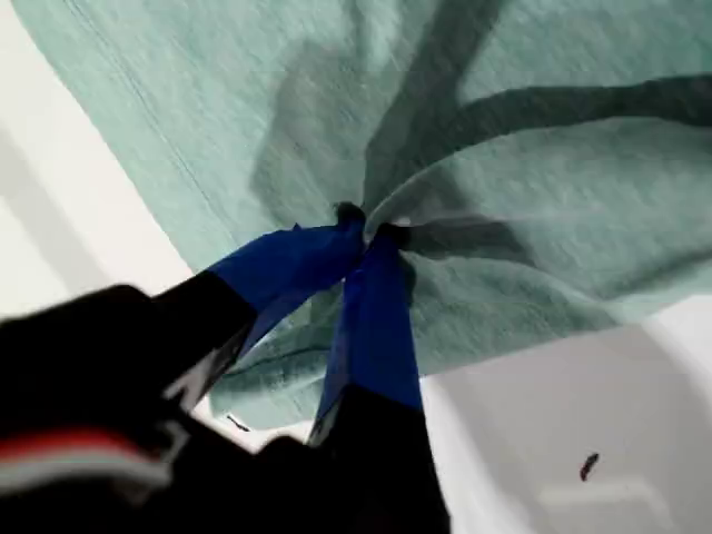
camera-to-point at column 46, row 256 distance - 241 millimetres
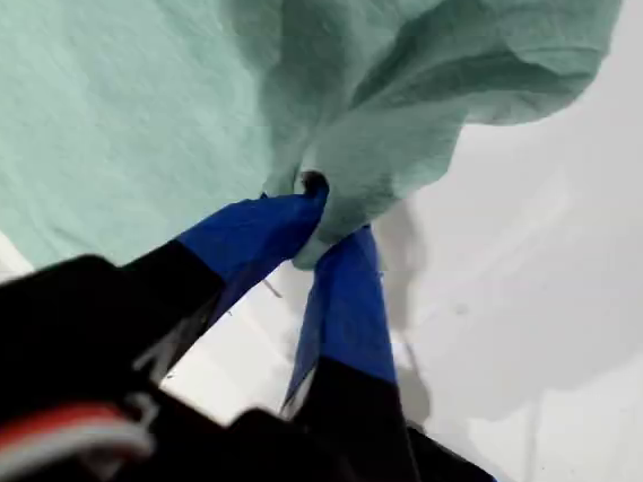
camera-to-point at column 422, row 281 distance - 281 millimetres
